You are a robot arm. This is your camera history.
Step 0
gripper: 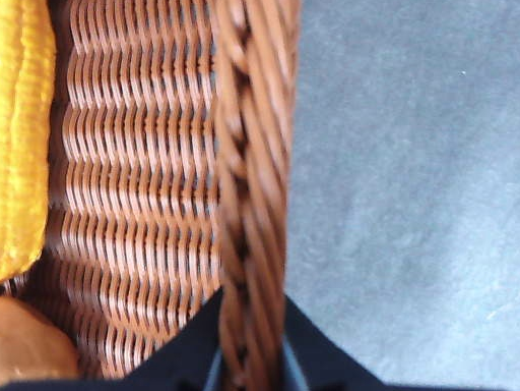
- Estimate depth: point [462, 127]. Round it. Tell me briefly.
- About 22 cm from the camera.
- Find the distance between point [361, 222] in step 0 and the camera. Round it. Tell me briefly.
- Around 23 cm.
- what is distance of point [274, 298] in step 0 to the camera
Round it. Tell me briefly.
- The depth is 9 cm.
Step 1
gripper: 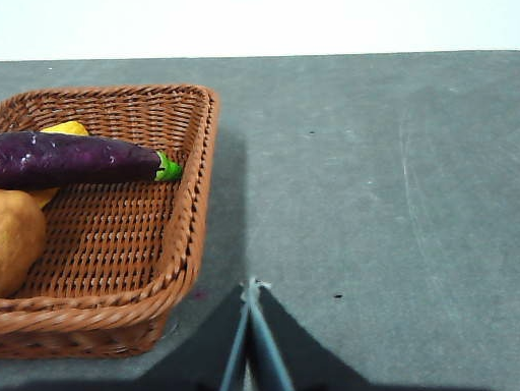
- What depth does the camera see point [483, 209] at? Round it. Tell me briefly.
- I'd say 36 cm.
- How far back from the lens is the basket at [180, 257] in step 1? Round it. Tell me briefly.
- Somewhere near 23 cm.
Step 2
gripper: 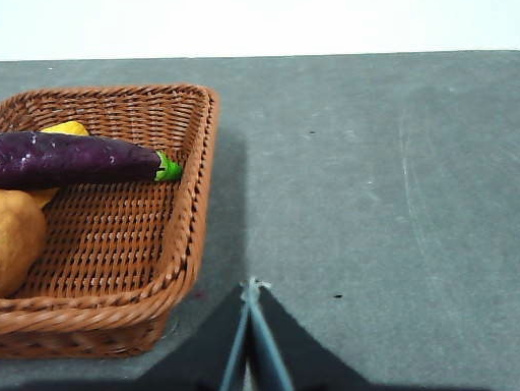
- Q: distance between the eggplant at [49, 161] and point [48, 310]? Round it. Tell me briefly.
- Approximately 13 cm.
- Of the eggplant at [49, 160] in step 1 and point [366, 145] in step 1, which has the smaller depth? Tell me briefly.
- The eggplant at [49, 160] in step 1 is closer.
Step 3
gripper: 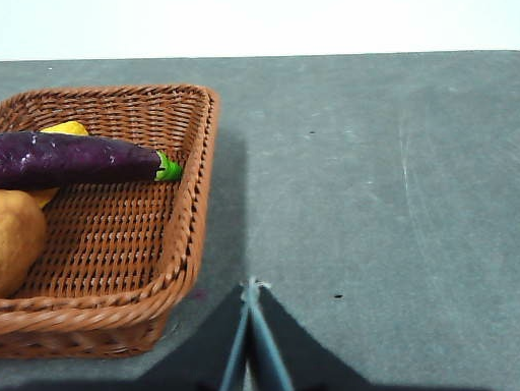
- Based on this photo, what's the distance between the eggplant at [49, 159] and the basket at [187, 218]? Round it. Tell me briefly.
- approx 11 cm
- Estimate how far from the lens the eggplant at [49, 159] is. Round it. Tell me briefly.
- Approximately 30 cm.
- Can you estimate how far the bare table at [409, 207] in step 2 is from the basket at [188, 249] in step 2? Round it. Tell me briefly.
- It's about 21 cm.
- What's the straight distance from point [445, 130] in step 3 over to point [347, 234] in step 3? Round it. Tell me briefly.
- Just about 22 cm.
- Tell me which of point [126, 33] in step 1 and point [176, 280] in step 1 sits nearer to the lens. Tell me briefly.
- The nearer one is point [176, 280] in step 1.
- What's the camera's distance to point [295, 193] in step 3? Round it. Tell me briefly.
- Somewhere near 39 cm.
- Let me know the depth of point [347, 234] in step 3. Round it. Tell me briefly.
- Maybe 34 cm.
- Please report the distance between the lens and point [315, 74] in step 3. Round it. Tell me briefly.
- 64 cm, roughly.
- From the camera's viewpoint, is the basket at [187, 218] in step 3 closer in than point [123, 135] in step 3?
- yep
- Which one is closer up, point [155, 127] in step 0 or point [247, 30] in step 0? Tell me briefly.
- point [247, 30] in step 0
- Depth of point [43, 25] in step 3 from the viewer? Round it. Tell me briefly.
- Approximately 68 cm.
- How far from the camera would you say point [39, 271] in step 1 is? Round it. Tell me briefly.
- 30 cm or so.
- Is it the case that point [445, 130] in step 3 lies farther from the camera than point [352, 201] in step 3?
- yep
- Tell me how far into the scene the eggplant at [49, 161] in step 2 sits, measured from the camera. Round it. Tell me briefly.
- The eggplant at [49, 161] in step 2 sits about 30 cm away.
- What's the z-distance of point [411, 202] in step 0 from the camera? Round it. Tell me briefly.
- Roughly 23 cm from the viewpoint.
